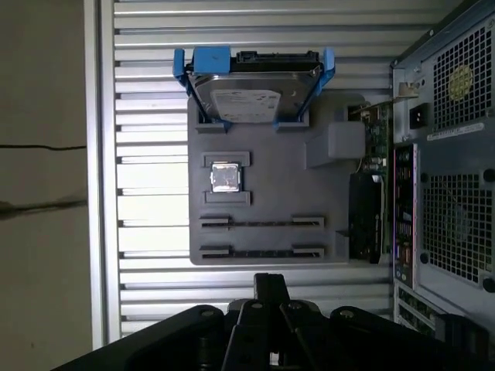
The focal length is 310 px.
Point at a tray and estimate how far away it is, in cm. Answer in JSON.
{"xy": [286, 194], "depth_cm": 36.8}
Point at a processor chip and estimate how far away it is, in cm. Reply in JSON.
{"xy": [225, 176], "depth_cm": 35.7}
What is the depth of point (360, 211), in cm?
32.0
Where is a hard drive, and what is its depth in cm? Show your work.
Pixel: (251, 96)
Opposite edges: (186, 88), (322, 88)
Apparent span = 322 - 186 = 136 px
Physical span ≈ 11.0 cm
Depth = focal length * physical span / apparent span = 310 * 11.0 / 136 = 25.1 cm
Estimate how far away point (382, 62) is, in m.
0.376
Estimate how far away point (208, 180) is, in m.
0.363
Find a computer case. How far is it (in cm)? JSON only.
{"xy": [456, 154], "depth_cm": 25.9}
